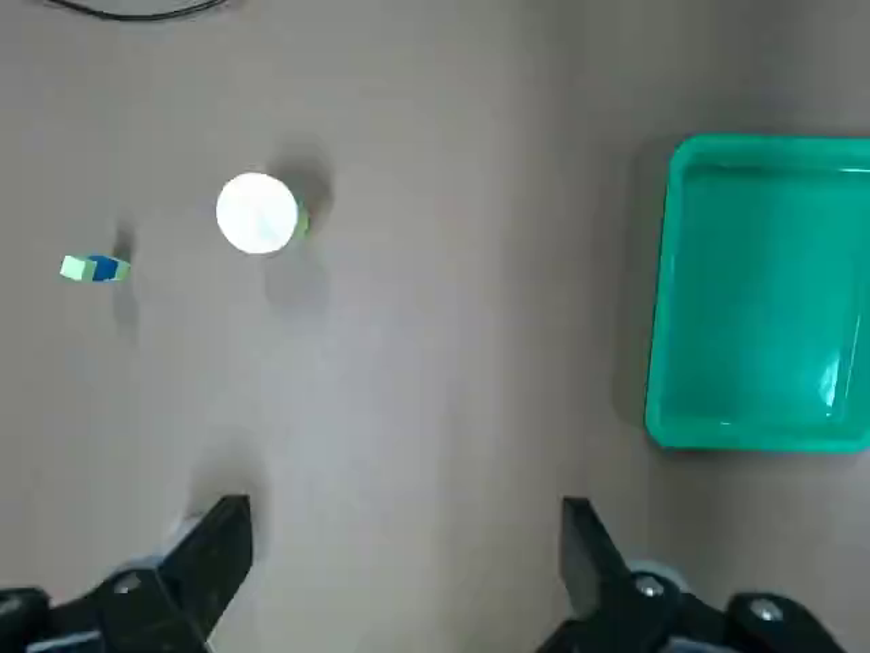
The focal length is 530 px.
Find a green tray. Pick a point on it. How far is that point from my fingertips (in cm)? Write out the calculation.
Where the fingertips would meet: pixel (409, 505), depth ≈ 15.6 cm
Green tray: pixel (759, 359), depth ≈ 59.0 cm
Ahead = object depth - fingertip depth = 59.0 - 15.6 = 43.4 cm
Right of the fingertips ≈ 37.1 cm
Down from the fingertips ≈ -2.2 cm
Straight-line distance = √(ahead² + right² + down²) = √(43.4² + 37.1² + (-2.2)²) = 57.1 cm
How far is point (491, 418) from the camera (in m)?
0.610
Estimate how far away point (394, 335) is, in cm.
59.9
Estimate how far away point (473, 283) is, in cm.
58.8
